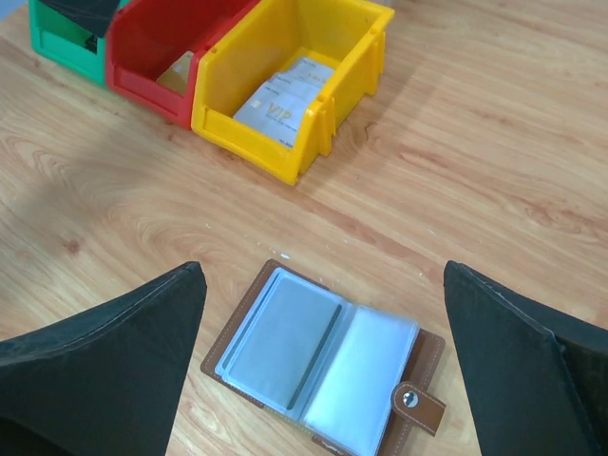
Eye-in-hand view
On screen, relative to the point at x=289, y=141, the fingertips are lower.
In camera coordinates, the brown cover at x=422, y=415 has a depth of 260 millimetres.
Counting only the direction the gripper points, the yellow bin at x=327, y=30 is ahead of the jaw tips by 337 millimetres.
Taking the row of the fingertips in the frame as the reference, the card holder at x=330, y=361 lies below it.
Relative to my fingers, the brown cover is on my right.
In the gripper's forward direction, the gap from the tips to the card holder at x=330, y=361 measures 34 millimetres.
